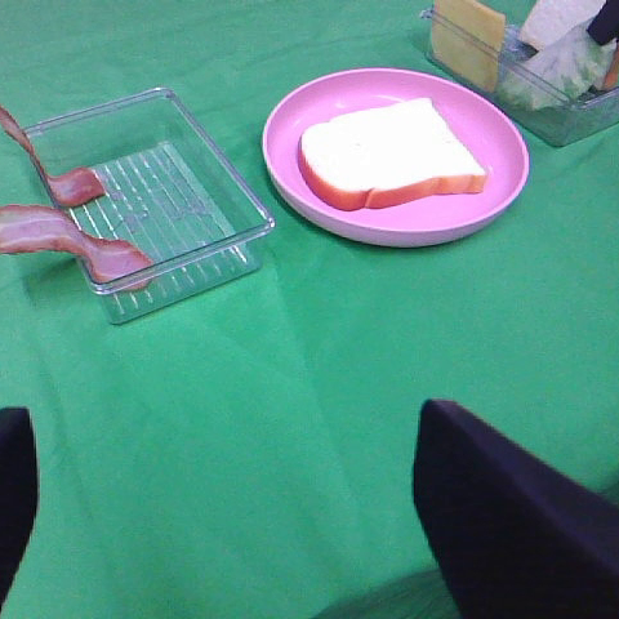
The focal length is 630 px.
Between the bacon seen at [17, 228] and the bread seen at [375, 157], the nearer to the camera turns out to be the bacon.
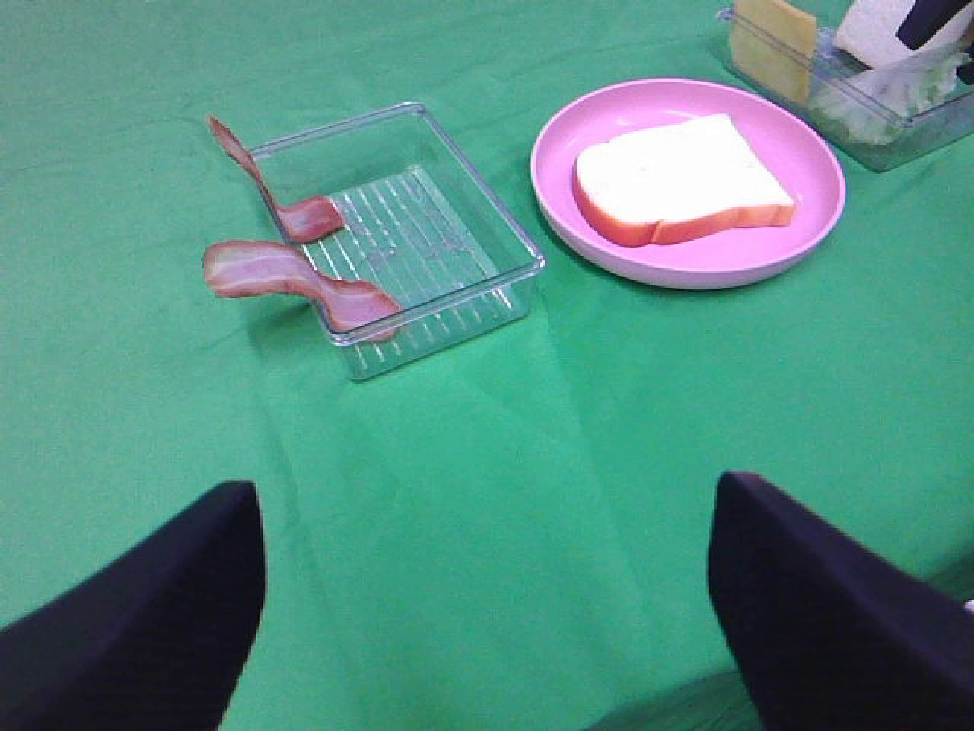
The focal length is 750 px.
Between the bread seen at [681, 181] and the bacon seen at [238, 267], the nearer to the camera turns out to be the bacon.
